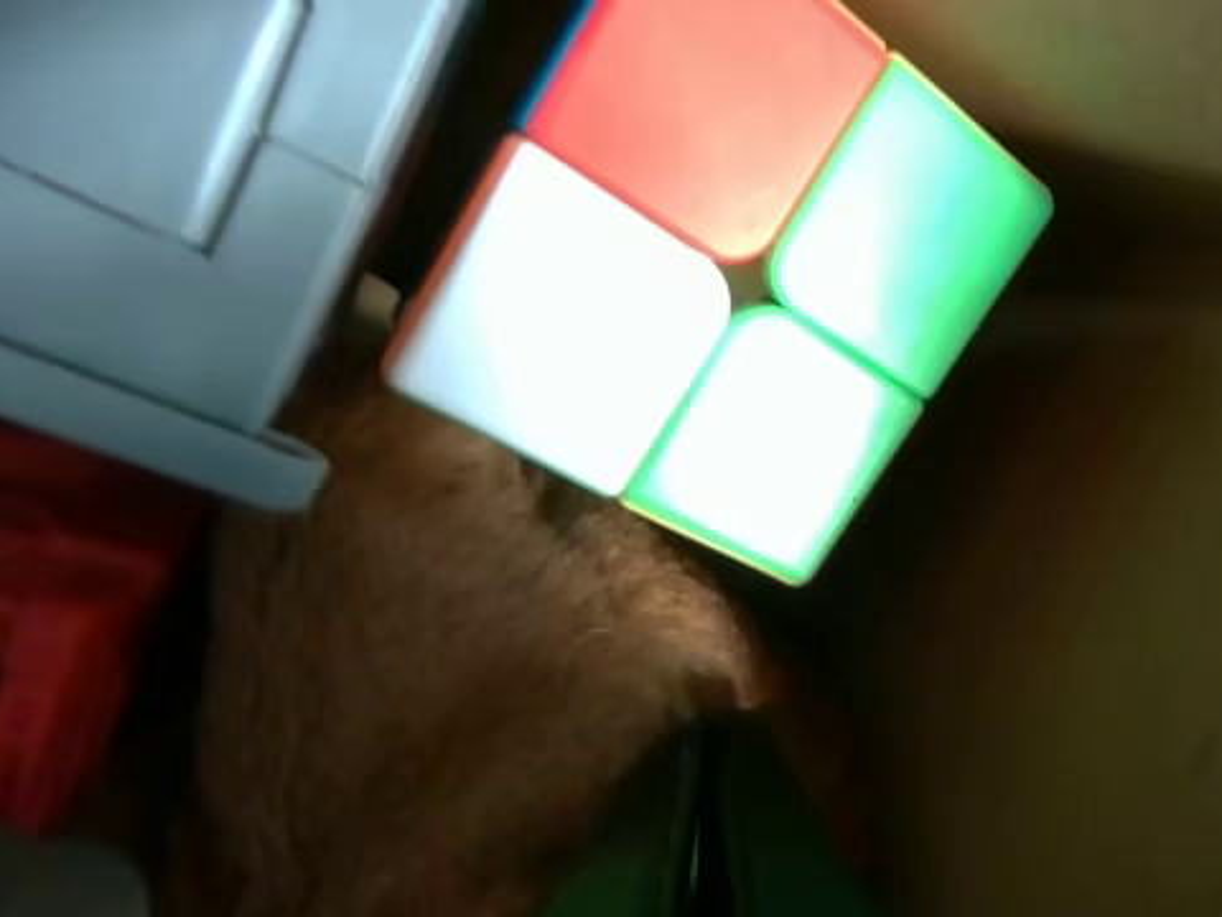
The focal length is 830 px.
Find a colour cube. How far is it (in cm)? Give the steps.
Pixel: (731, 141)
Endpoints: (514, 132), (933, 389)
Span in pixels = sqrt((933 - 514)**2 + (389 - 132)**2) = 492 px
True span ~ 4.8 cm
Distance from the camera = focal length * true span / span in pixels = 830 * 4.8 / 492 = 8.1 cm
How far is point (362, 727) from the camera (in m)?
0.09
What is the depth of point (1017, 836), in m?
0.09
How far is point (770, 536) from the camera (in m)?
0.09
